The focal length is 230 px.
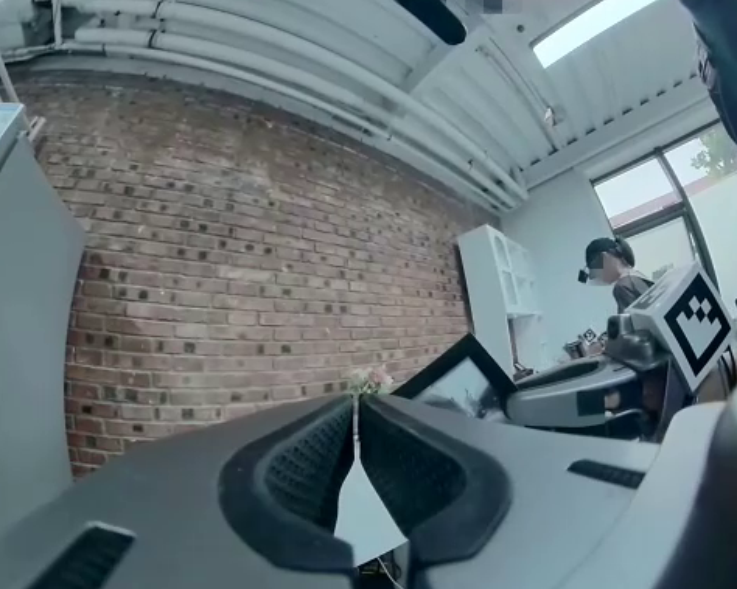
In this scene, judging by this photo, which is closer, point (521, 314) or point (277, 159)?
point (277, 159)

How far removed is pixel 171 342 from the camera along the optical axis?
0.686 metres

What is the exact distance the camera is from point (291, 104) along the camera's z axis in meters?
1.201

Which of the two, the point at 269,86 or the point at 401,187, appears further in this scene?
the point at 401,187

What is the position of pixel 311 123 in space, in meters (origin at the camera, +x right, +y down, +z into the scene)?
(-0.371, -1.141, 1.317)

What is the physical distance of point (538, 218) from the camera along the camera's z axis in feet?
7.990

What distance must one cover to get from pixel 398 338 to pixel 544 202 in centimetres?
260.3

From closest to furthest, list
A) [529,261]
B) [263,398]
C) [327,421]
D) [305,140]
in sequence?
[327,421] < [263,398] < [305,140] < [529,261]

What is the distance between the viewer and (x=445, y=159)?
5.779 ft

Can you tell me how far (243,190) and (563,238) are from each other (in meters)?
3.093

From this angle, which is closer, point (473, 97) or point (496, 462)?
point (496, 462)

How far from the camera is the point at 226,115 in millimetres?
961

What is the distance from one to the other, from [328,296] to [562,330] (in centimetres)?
259.3

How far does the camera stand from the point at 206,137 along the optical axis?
87.9 cm

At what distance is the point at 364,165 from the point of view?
4.942 ft

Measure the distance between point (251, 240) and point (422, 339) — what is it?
1108 millimetres

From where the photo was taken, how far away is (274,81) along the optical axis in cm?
97.0

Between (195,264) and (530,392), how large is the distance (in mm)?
1037

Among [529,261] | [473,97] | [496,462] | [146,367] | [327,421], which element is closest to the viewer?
[496,462]

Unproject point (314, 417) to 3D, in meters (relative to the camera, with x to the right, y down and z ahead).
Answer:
(-0.019, 0.046, 0.081)

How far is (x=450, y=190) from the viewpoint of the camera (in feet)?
7.118

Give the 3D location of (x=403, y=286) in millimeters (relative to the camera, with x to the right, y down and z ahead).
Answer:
(216, -47, 1443)

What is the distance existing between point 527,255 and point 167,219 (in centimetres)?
299.0
